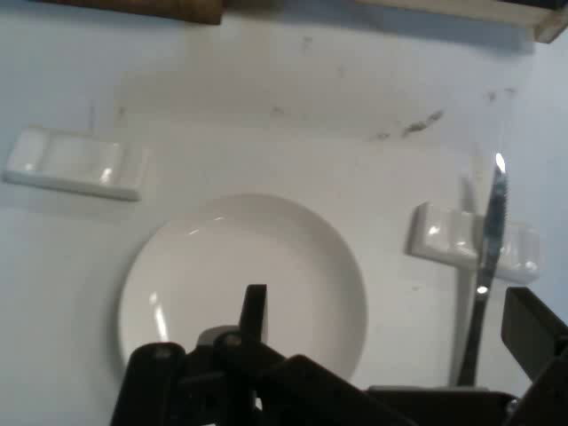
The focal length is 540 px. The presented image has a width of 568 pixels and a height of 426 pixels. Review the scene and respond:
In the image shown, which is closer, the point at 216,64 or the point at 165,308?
the point at 165,308

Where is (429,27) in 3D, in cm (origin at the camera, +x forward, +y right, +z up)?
(51.0, 13.6, 17.4)

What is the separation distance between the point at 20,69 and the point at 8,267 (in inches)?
6.62

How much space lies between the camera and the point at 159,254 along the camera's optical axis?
0.408 m

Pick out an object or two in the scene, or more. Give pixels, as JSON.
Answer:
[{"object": "round white ceramic plate", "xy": [240, 283]}]

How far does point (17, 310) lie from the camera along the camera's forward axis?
0.401 metres

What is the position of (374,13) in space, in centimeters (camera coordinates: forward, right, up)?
(50.7, 8.4, 18.7)

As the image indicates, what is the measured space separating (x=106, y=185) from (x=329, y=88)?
210 mm

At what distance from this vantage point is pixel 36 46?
461mm

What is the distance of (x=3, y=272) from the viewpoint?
1.338 feet

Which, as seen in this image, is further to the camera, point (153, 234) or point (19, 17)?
point (19, 17)

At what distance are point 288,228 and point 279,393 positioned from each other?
31.8 centimetres

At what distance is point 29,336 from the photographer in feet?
1.302

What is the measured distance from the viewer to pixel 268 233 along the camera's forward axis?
1.408 ft

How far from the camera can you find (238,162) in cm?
45.2

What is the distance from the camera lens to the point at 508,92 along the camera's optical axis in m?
0.500

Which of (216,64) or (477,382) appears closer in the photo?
(477,382)

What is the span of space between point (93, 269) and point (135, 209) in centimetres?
5.6
